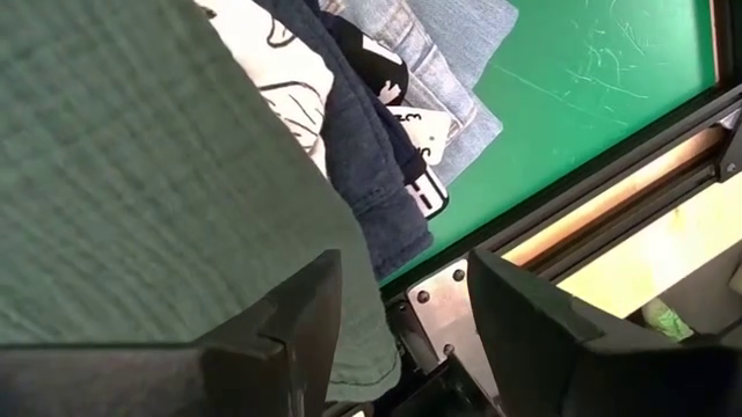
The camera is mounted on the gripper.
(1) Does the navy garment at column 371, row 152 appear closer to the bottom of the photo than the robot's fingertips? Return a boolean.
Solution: false
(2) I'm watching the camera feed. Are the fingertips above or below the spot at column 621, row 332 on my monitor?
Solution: above
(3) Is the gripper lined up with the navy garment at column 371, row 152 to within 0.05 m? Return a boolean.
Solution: true
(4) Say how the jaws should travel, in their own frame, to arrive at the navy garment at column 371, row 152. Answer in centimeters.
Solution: 1 cm to the left, 2 cm up, 7 cm forward
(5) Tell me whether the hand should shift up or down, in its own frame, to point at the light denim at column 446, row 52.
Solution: up
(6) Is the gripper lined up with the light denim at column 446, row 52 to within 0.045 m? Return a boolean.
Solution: false
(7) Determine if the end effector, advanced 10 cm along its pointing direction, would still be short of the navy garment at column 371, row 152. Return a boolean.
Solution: false
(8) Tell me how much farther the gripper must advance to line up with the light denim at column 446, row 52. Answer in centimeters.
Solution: 12 cm
